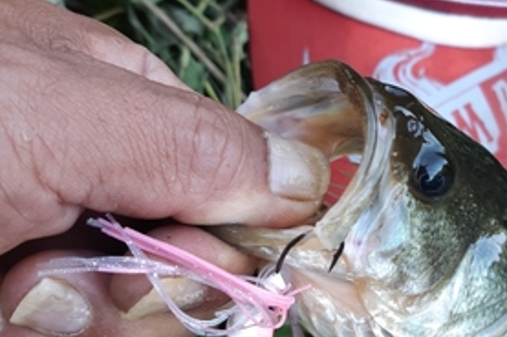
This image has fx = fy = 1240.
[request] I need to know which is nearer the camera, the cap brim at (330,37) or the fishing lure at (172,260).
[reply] the fishing lure
